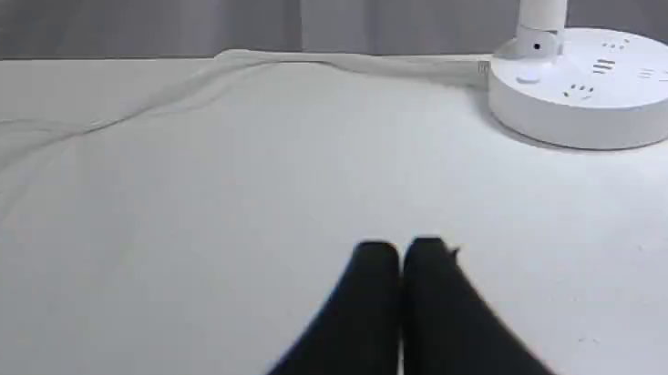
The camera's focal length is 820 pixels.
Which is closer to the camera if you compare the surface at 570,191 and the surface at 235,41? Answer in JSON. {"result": "surface at 570,191"}
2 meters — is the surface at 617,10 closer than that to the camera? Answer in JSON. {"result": true}
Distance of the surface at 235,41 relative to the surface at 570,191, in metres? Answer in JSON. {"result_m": 1.104}
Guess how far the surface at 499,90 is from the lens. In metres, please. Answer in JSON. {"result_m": 0.584}
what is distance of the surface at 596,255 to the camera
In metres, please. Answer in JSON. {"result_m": 0.455}
